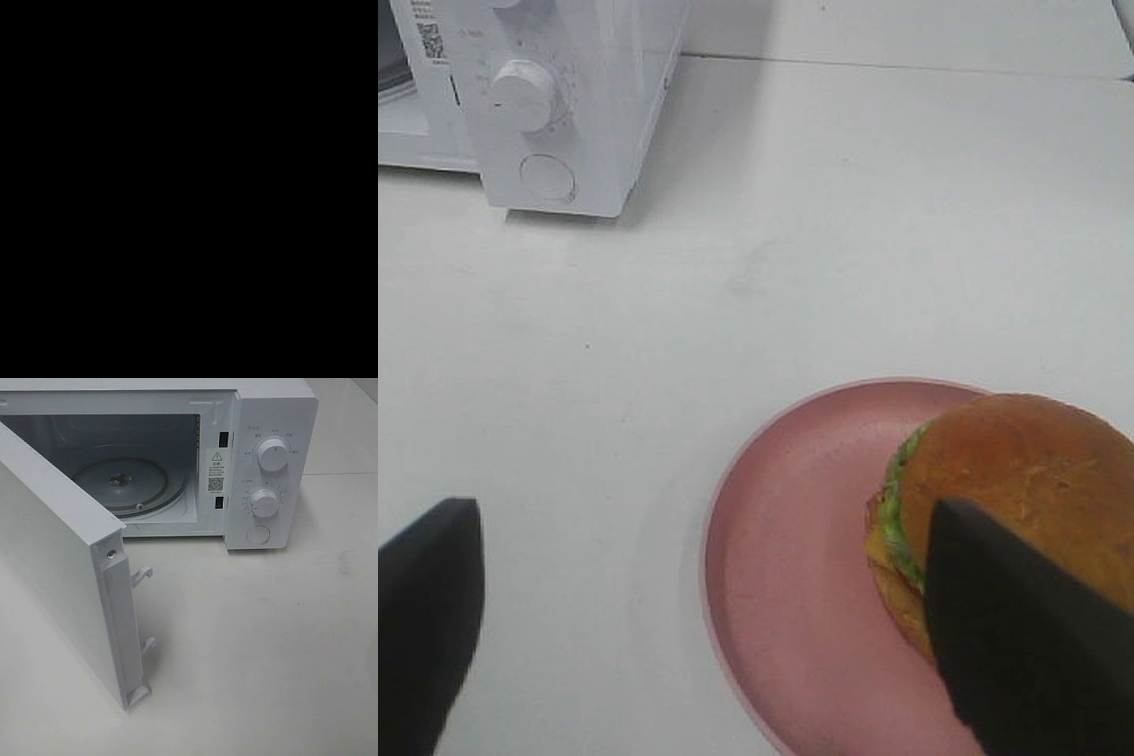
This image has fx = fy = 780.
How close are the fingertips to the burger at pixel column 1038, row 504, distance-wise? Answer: 0.205 m
